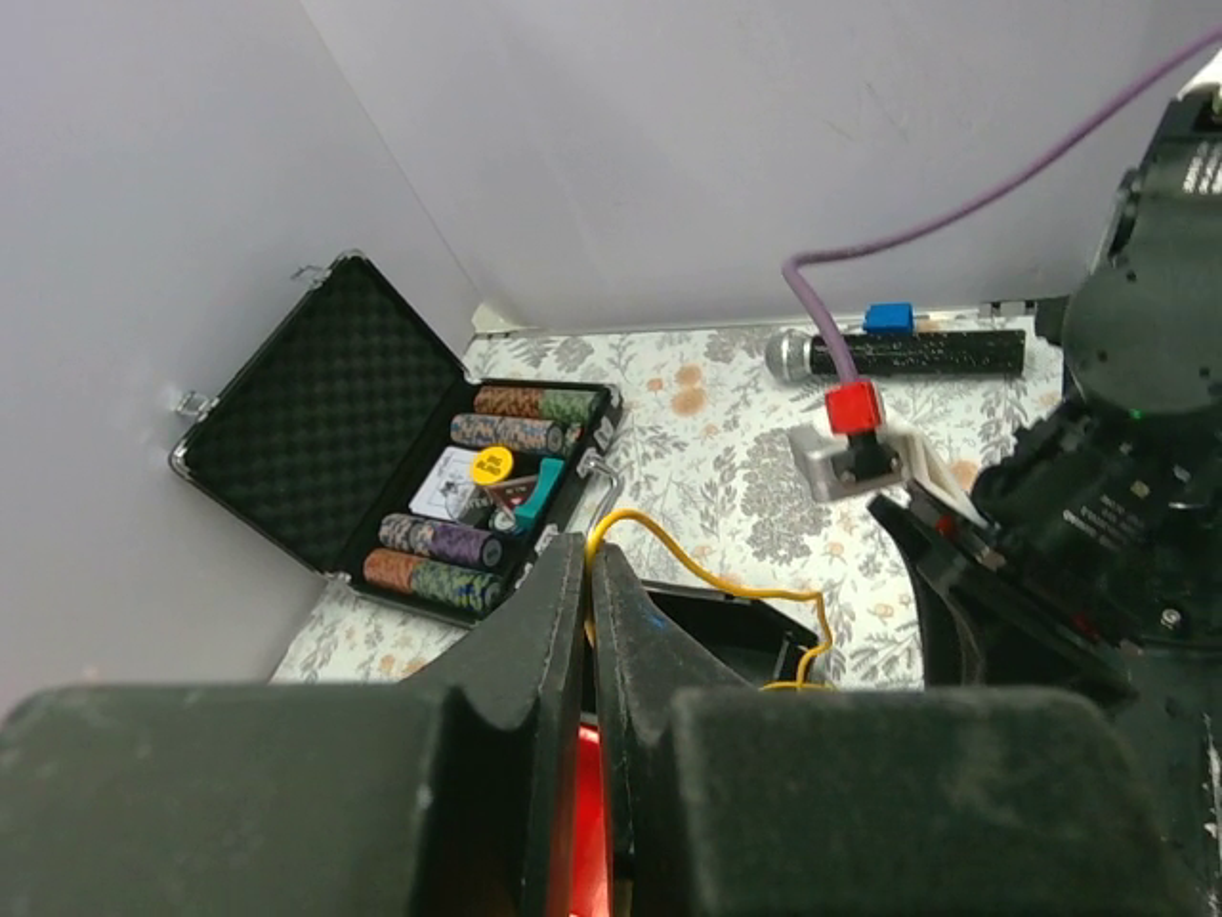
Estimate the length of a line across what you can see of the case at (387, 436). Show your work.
True size ≈ 29.6 cm
Endpoints: (318, 569), (438, 341)
Size in the image = √((438 - 318)² + (569 - 341)²) = 258 px
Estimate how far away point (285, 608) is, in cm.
80.5
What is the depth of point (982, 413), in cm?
65.4
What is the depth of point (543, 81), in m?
0.74
